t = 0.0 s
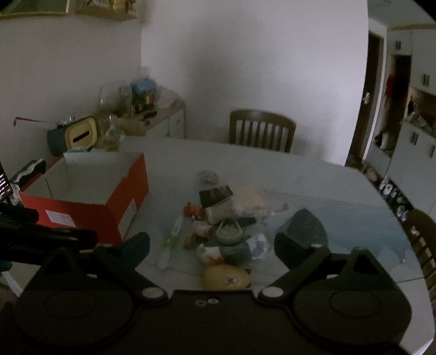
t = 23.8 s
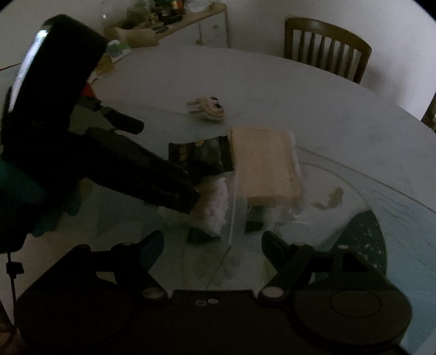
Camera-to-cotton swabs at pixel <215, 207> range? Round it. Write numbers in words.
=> eighteen centimetres
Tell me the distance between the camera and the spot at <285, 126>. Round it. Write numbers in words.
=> twenty-nine centimetres
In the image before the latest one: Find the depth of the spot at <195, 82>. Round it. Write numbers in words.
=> one hundred twenty-eight centimetres
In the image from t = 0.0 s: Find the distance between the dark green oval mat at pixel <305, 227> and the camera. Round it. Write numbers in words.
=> forty-three centimetres
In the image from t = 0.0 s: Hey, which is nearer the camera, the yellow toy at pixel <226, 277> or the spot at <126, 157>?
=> the yellow toy at pixel <226, 277>
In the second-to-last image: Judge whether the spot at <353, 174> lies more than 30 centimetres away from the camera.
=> yes
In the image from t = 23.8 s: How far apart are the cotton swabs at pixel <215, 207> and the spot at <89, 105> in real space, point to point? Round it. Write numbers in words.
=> fifteen centimetres
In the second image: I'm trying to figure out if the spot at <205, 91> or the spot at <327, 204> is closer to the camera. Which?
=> the spot at <327, 204>
